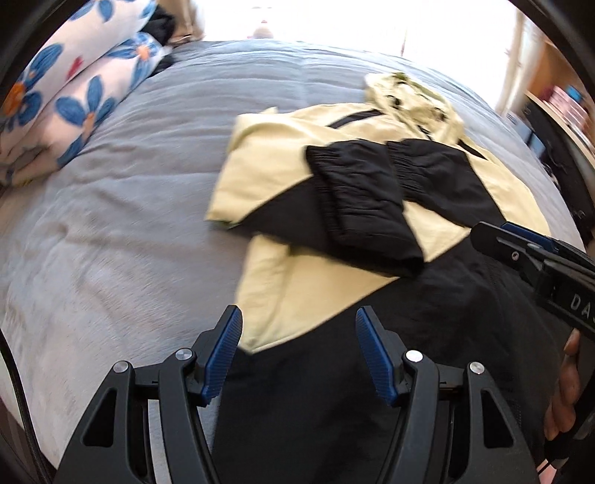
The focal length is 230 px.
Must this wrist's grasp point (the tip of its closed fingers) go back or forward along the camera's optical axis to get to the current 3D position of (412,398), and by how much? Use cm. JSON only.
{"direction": "back", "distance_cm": 7.8}

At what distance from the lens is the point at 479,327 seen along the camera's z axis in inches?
6.23

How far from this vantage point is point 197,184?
0.783 feet

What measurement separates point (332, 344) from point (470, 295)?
0.494ft

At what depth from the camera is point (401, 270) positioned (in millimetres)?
179

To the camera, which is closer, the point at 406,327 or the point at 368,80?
the point at 406,327

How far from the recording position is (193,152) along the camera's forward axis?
272 mm

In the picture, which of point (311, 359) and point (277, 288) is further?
point (277, 288)

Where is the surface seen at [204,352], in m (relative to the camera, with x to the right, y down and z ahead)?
(-0.035, 0.037, 0.077)

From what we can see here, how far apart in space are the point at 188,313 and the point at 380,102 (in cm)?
44.2

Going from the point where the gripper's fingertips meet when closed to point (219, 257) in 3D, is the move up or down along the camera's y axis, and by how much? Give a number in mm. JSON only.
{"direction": "up", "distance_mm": 32}

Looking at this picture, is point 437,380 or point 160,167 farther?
point 160,167

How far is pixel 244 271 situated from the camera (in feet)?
0.606

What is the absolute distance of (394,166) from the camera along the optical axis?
265 millimetres

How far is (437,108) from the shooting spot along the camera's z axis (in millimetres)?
354

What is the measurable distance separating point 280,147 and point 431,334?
0.220m

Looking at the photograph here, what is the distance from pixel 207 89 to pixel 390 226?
0.480 m

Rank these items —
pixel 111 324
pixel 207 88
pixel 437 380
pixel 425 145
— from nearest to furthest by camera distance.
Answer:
1. pixel 437 380
2. pixel 111 324
3. pixel 425 145
4. pixel 207 88

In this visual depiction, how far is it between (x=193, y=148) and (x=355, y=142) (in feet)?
0.708

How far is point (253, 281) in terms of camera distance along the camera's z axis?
0.556 ft

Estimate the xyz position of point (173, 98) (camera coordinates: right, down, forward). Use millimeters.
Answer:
(-268, -339, 366)

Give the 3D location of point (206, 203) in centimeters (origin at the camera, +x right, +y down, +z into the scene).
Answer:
(-9.3, -5.2, 22.3)

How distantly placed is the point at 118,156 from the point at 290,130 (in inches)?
11.51

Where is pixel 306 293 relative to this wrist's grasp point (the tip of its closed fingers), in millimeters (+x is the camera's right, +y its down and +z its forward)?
(8, -4, 41)

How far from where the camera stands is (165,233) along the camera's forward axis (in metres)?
0.198

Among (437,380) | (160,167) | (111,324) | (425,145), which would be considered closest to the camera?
(437,380)

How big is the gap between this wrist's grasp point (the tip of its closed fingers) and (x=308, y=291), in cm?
4.4
